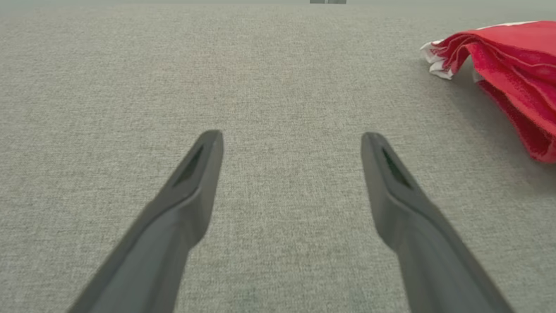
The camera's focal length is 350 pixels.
Given the spot at (215, 43) and the spot at (260, 132), the farther one from the lens is the spot at (215, 43).
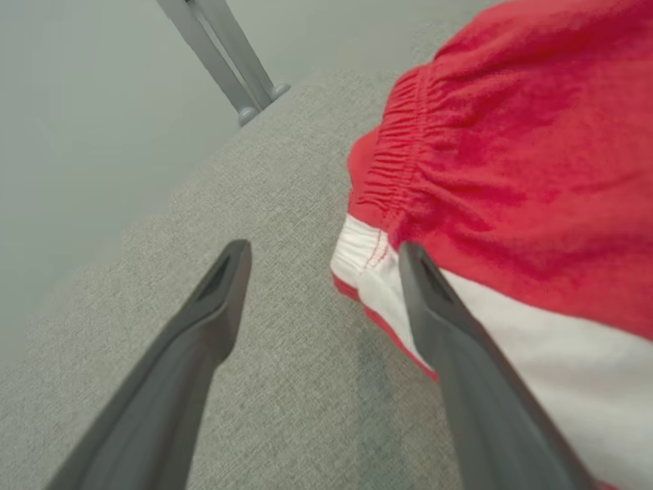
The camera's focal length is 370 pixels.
Given the spot at (390, 459) and the spot at (97, 61), the farther one from the lens is the spot at (97, 61).
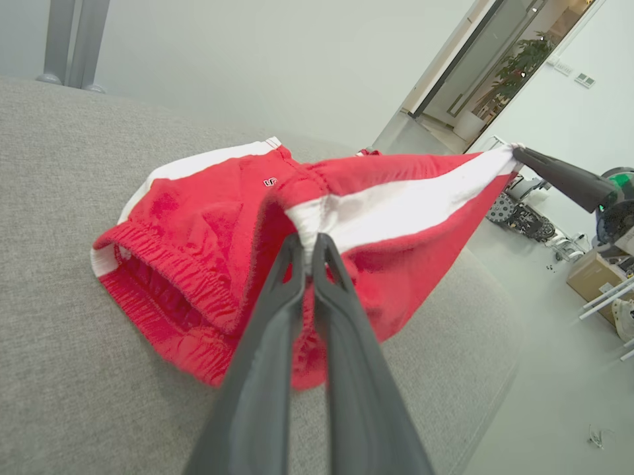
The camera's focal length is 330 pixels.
Given the spot at (28, 68) and the spot at (122, 388), the farther one from the lens is the spot at (28, 68).
